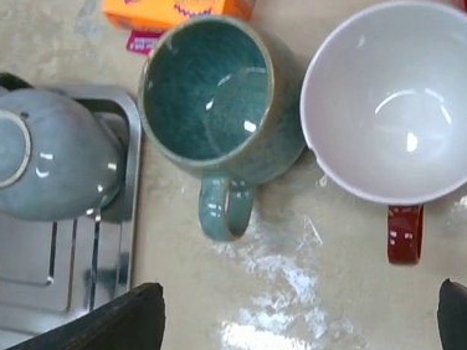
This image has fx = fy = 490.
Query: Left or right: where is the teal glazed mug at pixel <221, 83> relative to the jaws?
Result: left
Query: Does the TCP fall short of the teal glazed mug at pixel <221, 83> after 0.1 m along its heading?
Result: Yes
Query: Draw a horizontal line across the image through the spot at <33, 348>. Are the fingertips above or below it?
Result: Above
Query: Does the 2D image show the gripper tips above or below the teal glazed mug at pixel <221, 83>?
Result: Below
